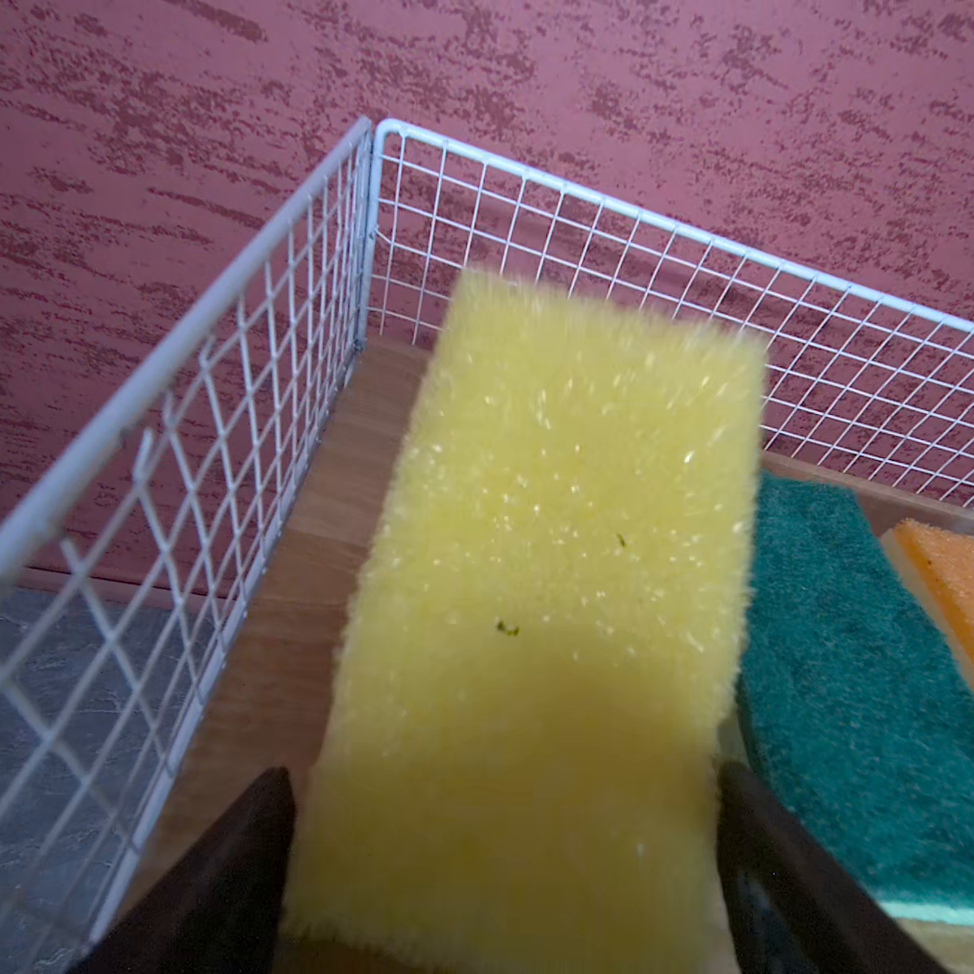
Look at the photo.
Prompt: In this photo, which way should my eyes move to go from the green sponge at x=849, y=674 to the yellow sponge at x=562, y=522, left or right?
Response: left

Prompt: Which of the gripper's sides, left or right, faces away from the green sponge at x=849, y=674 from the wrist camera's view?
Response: left

